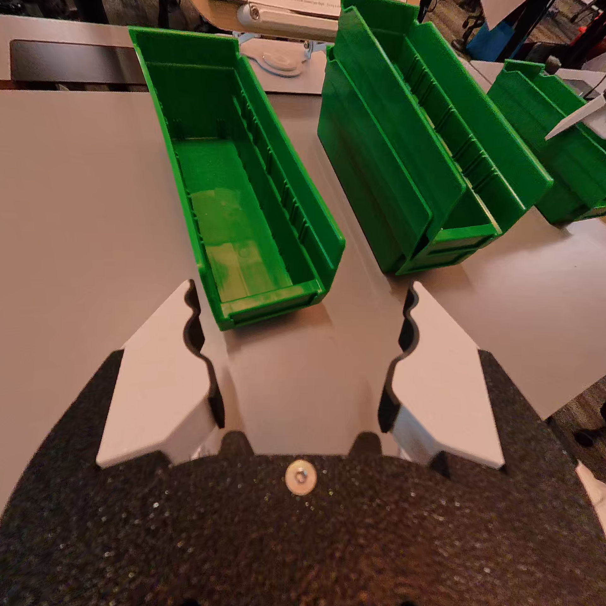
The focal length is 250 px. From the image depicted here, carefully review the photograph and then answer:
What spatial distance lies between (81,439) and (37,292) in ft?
0.80

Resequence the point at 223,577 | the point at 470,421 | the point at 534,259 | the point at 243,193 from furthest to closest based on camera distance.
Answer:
the point at 534,259, the point at 243,193, the point at 470,421, the point at 223,577

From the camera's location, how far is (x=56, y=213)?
0.26m

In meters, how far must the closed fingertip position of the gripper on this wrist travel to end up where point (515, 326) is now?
0.32

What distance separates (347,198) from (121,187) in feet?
0.90

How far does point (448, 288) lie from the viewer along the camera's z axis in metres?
0.33

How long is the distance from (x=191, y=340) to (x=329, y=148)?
0.37 meters

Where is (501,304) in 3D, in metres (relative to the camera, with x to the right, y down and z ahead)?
(0.259, 0.001, 0.332)

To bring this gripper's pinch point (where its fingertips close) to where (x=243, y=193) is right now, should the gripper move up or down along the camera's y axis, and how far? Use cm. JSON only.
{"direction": "up", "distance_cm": 12.2}

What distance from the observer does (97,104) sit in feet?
1.08

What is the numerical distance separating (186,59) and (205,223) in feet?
0.56

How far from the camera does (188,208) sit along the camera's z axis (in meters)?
0.17

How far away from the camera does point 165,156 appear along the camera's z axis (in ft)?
1.04

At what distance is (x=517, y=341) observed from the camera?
311 mm

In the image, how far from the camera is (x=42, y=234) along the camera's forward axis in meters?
0.24

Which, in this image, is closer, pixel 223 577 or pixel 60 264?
pixel 223 577

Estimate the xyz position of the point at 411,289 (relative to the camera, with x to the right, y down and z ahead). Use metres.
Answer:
(0.051, -0.006, 0.121)

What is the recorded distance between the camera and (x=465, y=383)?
0.07m

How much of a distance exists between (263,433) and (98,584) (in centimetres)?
18.7

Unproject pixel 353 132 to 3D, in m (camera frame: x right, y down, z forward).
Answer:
(0.059, -0.202, 0.301)

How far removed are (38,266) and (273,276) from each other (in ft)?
0.70

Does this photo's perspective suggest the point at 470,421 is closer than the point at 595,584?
No

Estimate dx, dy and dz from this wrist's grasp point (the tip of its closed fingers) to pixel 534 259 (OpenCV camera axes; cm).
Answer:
(35.2, -5.2, 23.4)

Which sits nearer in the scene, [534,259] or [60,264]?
[60,264]

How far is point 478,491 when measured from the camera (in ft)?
0.17

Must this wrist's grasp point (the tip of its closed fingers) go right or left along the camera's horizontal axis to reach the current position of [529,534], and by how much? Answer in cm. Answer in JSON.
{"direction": "right", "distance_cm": 4.1}

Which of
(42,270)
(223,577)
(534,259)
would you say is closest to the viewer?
(223,577)
